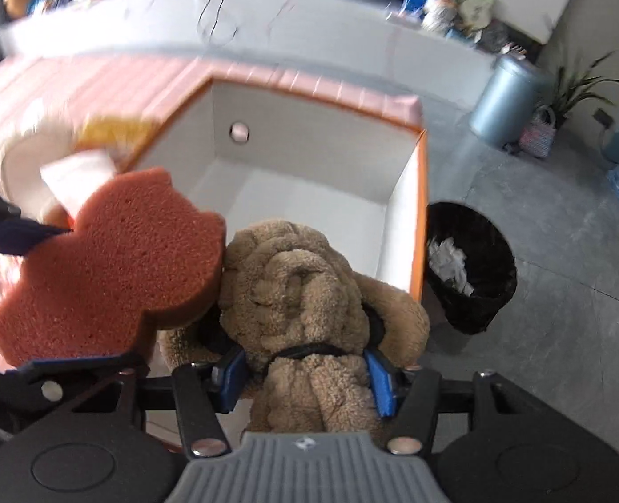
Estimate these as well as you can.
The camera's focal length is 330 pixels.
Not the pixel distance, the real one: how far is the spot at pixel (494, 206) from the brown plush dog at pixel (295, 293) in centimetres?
115.3 cm.

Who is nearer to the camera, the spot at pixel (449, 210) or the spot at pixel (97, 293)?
The spot at pixel (97, 293).

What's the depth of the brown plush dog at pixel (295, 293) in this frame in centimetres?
12.4 cm.

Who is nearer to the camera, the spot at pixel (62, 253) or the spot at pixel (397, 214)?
The spot at pixel (62, 253).

